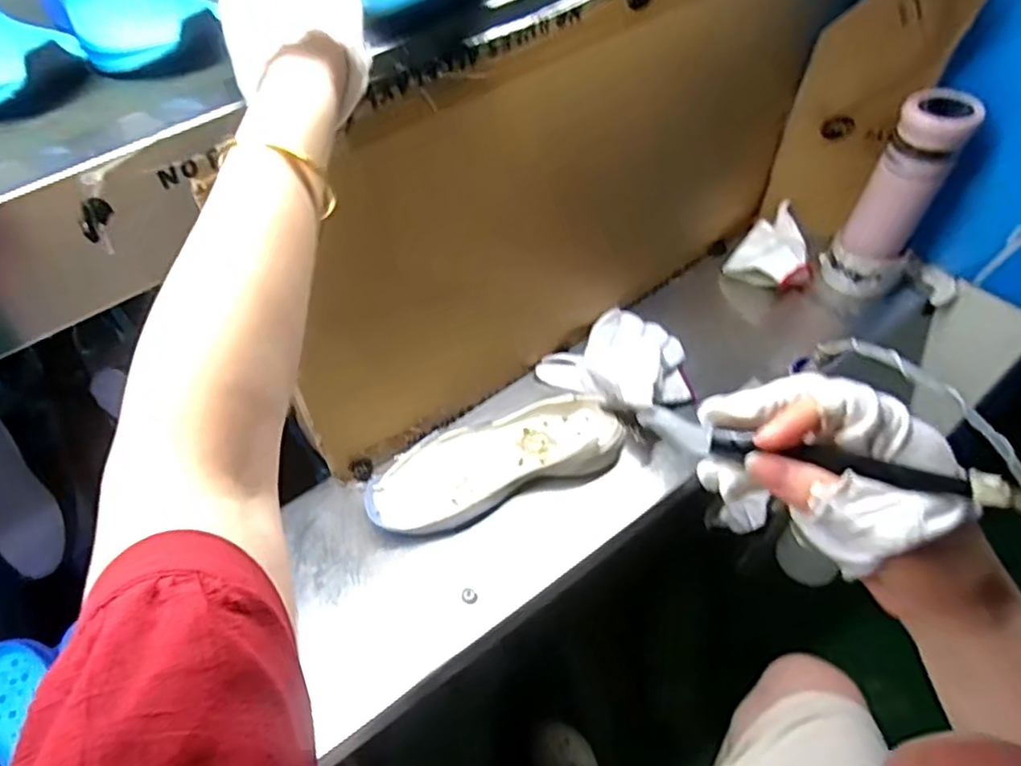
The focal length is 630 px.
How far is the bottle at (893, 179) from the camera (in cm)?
73.8
